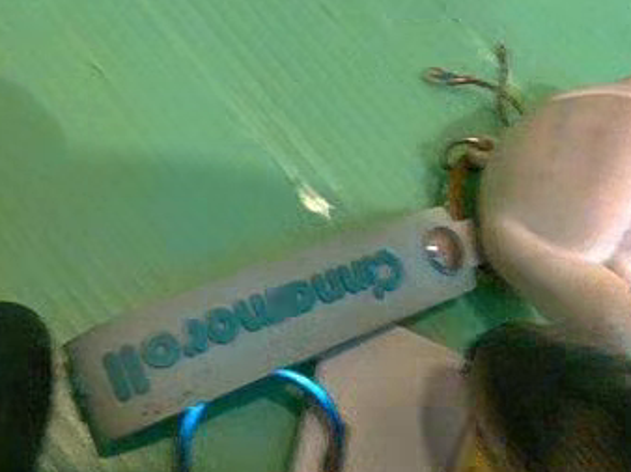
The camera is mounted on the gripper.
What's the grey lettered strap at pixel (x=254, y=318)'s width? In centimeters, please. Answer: About 1.5 cm.
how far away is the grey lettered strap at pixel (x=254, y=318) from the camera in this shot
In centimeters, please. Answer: About 10.4 cm.
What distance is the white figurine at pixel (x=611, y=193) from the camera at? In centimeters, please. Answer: About 10.9 cm.
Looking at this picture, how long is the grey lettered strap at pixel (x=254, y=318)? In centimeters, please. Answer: About 6.5 cm.
